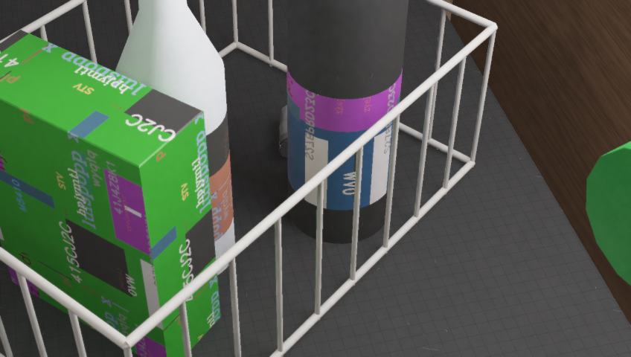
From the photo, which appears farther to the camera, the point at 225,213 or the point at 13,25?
the point at 13,25

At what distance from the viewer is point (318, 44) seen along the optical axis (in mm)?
712

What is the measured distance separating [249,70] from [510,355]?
40.8 cm

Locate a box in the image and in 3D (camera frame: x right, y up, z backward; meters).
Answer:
(105, 192), at (-0.134, -0.009, -0.646)

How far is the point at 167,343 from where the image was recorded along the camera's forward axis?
2.387ft

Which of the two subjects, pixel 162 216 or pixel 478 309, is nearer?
pixel 162 216

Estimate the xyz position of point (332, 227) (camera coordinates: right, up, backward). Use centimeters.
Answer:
(1.4, -4.0, -83.4)

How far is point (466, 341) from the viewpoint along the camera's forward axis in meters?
0.78

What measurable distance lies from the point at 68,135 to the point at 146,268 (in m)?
0.10

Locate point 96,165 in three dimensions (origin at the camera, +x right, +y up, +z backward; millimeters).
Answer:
(-137, 8, -632)

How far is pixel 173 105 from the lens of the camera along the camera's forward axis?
0.65 m

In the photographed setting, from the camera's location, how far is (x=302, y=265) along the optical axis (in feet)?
2.72

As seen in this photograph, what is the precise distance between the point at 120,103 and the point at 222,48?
404mm

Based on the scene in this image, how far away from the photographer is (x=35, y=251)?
0.75 metres

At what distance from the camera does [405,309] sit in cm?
79.7

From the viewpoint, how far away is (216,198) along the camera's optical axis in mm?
764

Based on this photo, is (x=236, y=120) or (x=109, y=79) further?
(x=236, y=120)

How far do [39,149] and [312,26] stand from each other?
202 millimetres
